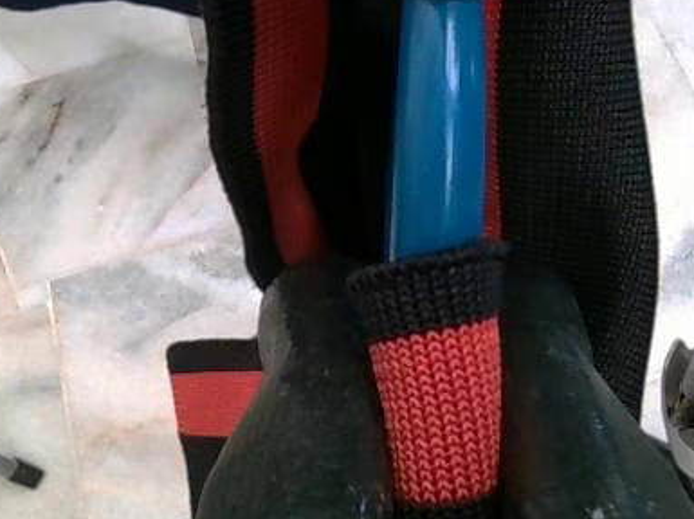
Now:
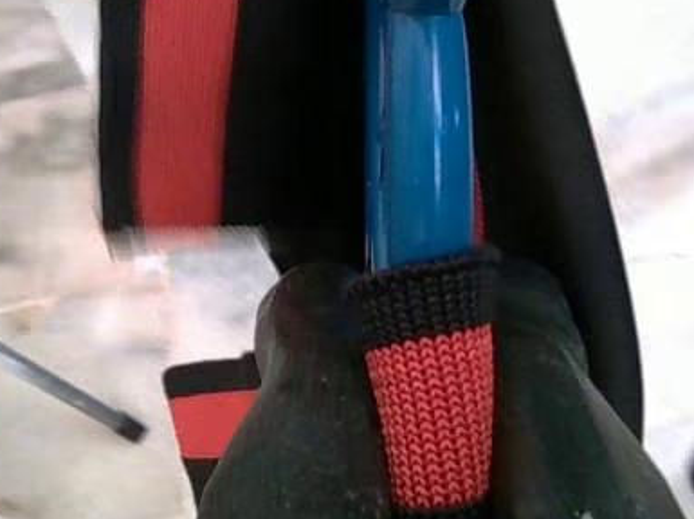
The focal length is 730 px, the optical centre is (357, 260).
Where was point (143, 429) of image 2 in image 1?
[40, 473]
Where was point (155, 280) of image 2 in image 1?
[41, 313]
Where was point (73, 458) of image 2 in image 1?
out of view
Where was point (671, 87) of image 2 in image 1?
hidden
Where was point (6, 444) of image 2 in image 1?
out of view
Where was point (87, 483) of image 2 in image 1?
out of view
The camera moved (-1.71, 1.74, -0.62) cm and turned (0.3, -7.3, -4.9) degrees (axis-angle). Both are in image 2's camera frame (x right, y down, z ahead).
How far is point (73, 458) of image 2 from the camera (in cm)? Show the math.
Same point in image 1: out of view, so can't triangulate
Depth by eye ≈ 85.5 cm
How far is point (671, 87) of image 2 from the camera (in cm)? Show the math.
Same point in image 1: hidden, so can't triangulate
Depth by eye ≈ 96.6 cm
